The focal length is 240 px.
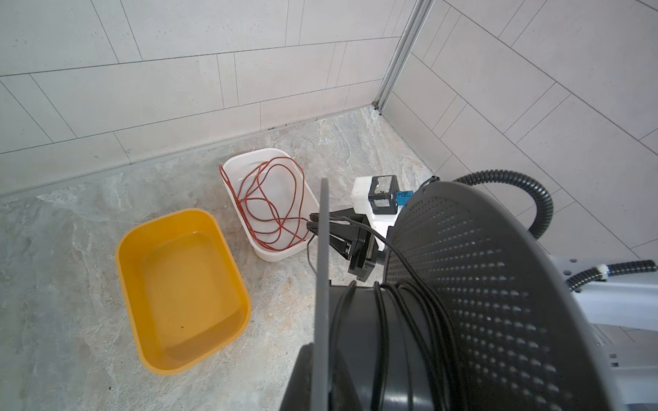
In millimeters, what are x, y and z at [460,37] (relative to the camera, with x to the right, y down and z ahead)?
(338, -405, 673)

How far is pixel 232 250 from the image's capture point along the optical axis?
0.49 metres

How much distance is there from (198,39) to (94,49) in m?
0.17

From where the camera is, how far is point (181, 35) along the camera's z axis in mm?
447

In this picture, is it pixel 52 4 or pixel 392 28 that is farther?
pixel 392 28

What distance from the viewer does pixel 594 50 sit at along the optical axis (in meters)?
0.51

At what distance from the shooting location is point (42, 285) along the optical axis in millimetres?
373

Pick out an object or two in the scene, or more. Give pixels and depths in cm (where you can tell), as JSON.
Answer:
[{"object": "coiled red wire", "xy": [273, 212]}, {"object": "empty yellow tub", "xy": [120, 257], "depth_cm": 37.2}, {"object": "thin black cable", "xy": [385, 336]}, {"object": "white tub", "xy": [243, 161], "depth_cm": 55.0}]

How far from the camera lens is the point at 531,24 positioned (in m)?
0.56

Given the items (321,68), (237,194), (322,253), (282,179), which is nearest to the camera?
(322,253)

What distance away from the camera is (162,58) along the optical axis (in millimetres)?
453

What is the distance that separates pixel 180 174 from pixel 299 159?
11.57 inches

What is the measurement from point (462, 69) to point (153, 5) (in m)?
0.71

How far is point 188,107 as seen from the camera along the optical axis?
0.55 metres

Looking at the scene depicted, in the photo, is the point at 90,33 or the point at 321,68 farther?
the point at 321,68

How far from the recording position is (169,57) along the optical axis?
0.46 meters

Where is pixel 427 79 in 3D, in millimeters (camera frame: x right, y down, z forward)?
(294, -353, 769)

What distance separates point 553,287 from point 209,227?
19.55 inches
